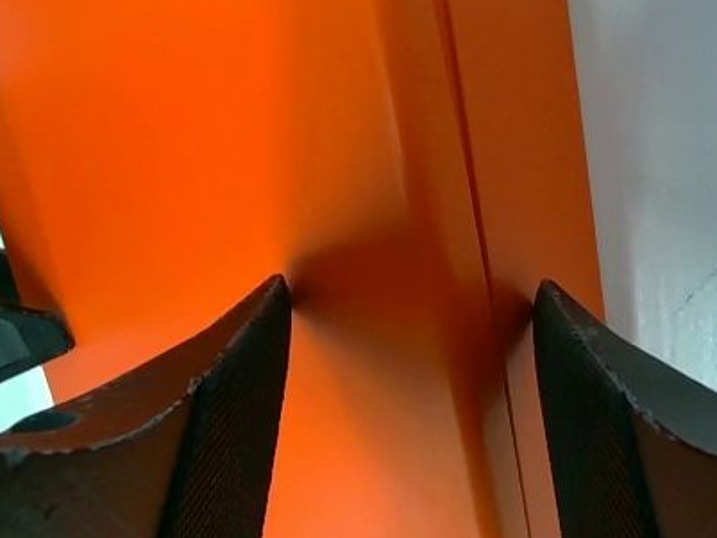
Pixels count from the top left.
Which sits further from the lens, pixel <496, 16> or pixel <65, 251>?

pixel <65, 251>

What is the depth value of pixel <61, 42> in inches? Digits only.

6.9

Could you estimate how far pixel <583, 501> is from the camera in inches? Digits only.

4.2

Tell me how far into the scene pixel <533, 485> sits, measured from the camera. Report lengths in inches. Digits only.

5.9

